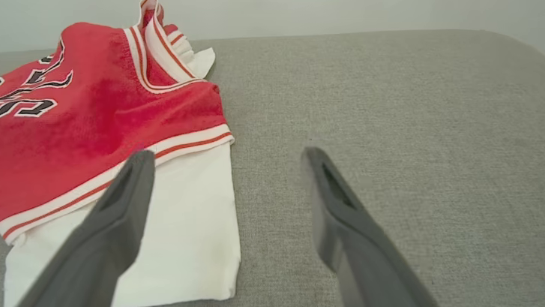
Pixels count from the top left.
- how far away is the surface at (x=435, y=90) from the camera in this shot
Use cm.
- Approximately 34.8 cm
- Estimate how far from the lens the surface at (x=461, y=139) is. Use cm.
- Approximately 29.2 cm
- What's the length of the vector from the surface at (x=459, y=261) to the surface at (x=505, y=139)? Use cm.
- Approximately 13.1 cm
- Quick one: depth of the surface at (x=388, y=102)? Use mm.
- Approximately 329 mm
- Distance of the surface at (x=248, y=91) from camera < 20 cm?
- No
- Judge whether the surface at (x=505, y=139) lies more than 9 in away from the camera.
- Yes
